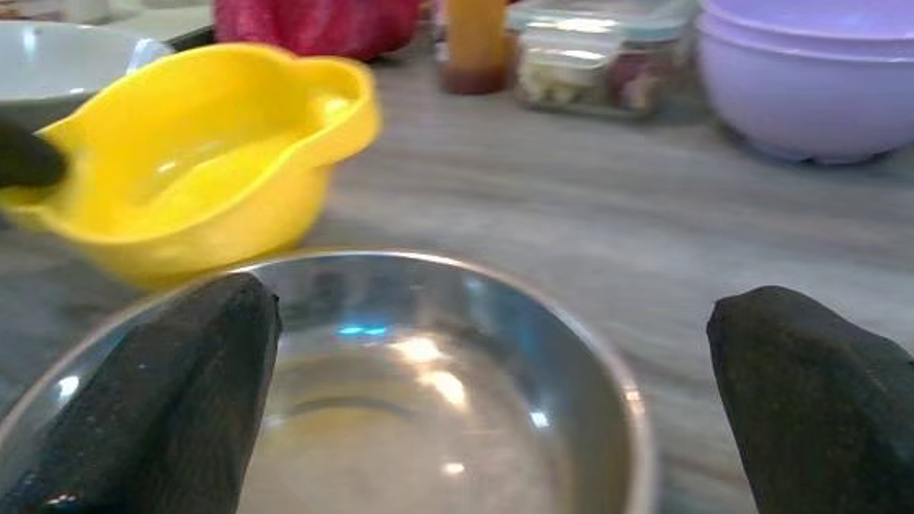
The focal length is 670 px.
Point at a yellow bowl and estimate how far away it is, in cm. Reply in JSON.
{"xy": [201, 157], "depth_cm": 29.6}
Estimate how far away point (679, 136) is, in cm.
39.5
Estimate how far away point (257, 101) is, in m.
0.291
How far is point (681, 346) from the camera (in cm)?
23.0
